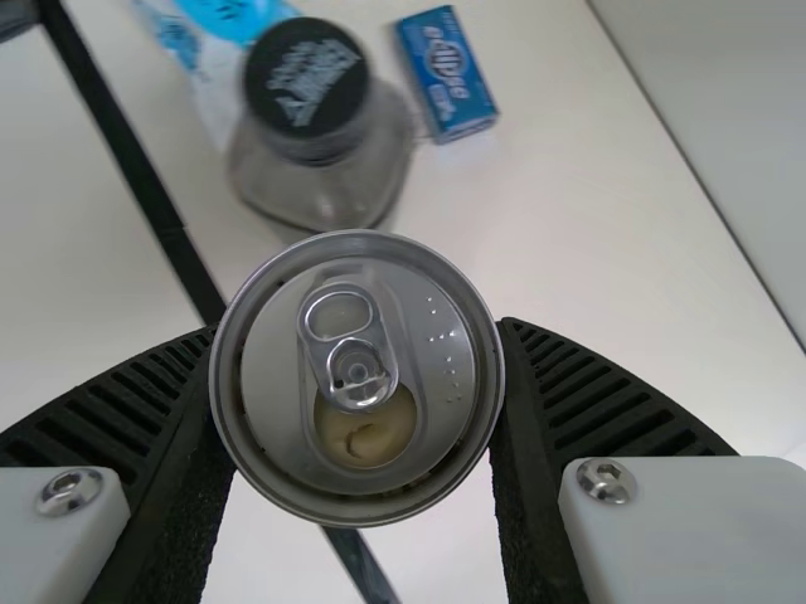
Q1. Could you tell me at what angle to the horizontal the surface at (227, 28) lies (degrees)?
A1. 17

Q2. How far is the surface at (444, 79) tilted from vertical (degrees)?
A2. 89

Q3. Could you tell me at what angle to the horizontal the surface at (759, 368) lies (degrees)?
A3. 0

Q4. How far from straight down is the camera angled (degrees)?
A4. 7

